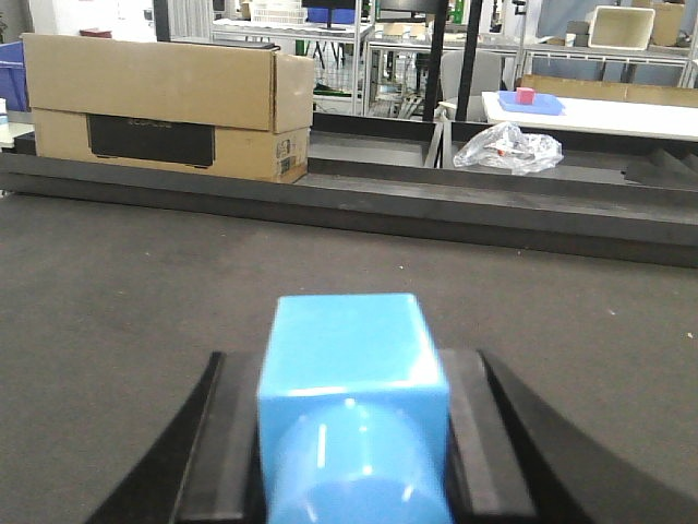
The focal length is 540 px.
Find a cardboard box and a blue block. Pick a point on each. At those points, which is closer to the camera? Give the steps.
Cardboard box: at (209, 109), depth ≈ 92.4 cm
Blue block: at (352, 395), depth ≈ 8.5 cm
Comparison: 8.5 < 92.4
Closer to the camera: blue block
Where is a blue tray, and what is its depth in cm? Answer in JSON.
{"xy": [546, 104], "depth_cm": 203.8}
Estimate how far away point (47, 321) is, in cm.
67.9
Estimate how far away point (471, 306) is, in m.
0.75
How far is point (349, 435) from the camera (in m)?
0.08
